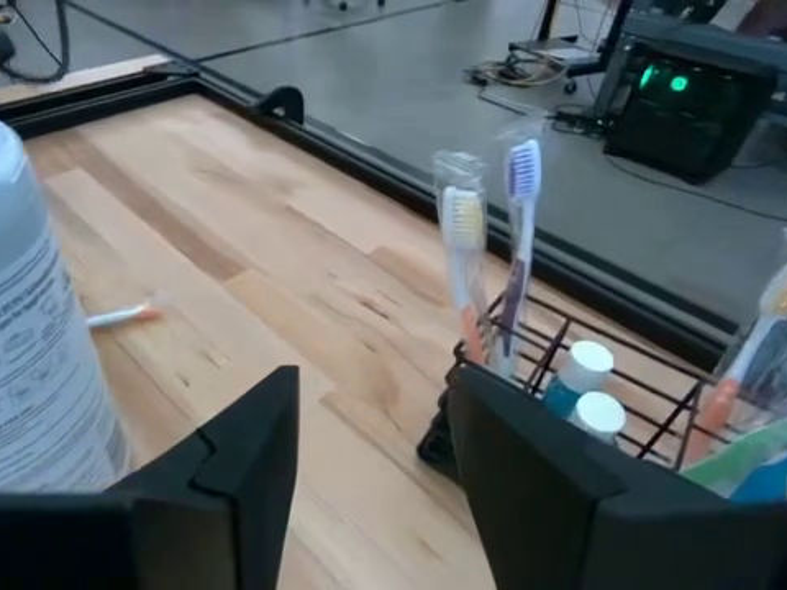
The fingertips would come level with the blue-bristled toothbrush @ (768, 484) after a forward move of 8.1 centimetres.
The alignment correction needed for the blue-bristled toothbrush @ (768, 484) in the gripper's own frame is 17.2 centimetres to the right and 9.3 centimetres down.
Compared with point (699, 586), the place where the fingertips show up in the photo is higher.
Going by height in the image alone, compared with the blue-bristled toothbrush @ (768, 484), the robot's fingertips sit higher.
